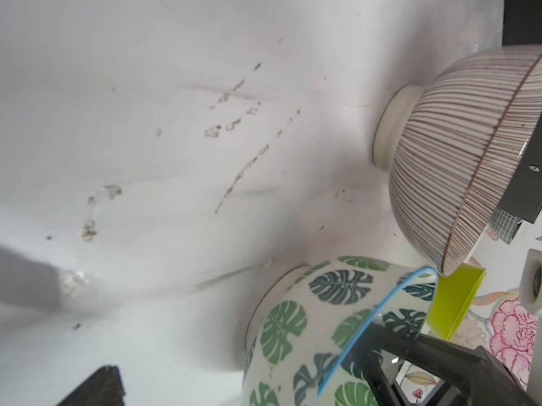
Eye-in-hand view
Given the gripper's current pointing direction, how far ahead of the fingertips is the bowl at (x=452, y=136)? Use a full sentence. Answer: The gripper's remaining advance to be level with the bowl at (x=452, y=136) is 7.5 cm.
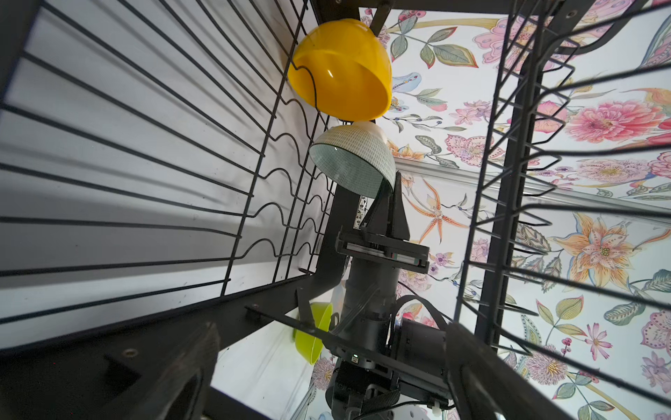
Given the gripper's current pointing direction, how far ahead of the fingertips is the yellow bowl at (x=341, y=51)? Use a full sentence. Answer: The gripper's remaining advance to be level with the yellow bowl at (x=341, y=51) is 17.7 cm.
